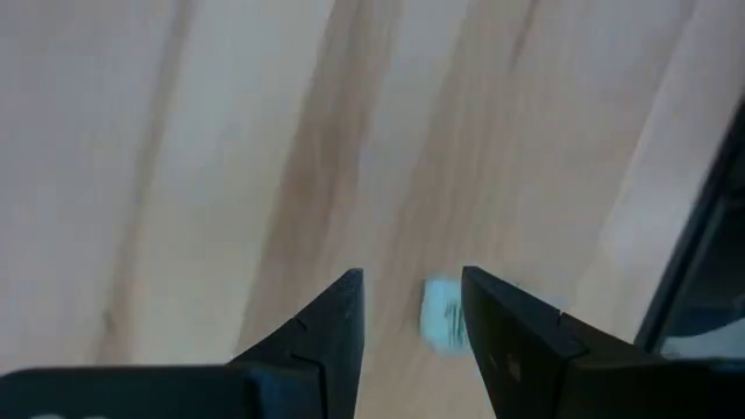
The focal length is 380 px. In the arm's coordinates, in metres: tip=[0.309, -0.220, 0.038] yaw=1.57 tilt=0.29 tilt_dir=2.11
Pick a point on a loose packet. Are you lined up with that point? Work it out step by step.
Loose packet: pixel (441, 313)
Spot straight below the gripper: (375, 241)
Error right in the image ~ 0.027 m
Error up in the image ~ -0.033 m
Image right, in the arm's axes = (cos(yaw), sin(yaw)) = (cos(1.57), sin(1.57)) = (0.001, 1.000)
Image up, in the arm's axes = (-sin(yaw), cos(yaw)) = (-1.000, 0.001)
Move = error right * image right + error up * image up = 0.027 * (0.001, 1.000) + (-0.033) * (-1.000, 0.001) = (0.033, 0.027) m
Goal = tip + move = (0.309, -0.220) + (0.033, 0.027) = (0.342, -0.193) m
Length of the move = sqrt(0.033**2 + 0.027**2) = 0.043 m
Lined up (within 0.02 m)? 0.043 >= 0.02, so no
